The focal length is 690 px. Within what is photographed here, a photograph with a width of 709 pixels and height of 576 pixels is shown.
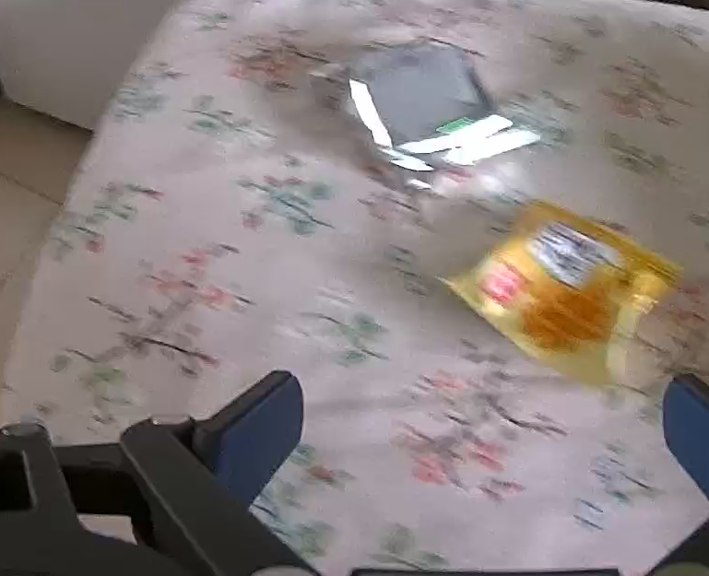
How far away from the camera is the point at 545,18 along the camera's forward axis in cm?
37.3

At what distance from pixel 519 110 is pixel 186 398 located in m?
0.208

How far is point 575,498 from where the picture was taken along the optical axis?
0.213m

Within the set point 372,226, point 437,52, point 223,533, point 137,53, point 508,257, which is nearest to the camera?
point 223,533

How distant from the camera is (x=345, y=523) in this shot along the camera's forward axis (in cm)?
21.1

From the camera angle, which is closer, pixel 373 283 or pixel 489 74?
pixel 373 283

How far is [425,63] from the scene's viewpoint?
302 mm

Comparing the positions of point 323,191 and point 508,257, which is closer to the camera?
point 508,257

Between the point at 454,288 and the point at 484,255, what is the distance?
0.122 ft

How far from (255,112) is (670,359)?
8.44 inches

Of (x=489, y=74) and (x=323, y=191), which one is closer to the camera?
(x=323, y=191)

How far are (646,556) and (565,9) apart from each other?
32.0 cm

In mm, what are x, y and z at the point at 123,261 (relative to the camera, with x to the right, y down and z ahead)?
(-94, -9, 266)

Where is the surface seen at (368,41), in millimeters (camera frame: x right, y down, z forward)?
(5, -130, 350)

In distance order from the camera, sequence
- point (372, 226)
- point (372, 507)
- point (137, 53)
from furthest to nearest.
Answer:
1. point (137, 53)
2. point (372, 226)
3. point (372, 507)

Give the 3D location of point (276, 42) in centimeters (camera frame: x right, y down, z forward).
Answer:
(-4.5, -12.8, 34.9)

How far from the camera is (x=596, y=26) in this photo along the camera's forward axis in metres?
0.373

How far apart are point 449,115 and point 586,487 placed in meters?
0.163

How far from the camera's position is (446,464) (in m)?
0.221

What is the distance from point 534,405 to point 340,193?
0.119 meters

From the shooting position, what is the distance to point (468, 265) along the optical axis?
267mm

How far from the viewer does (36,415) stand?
0.228m

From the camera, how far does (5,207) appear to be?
2.123ft
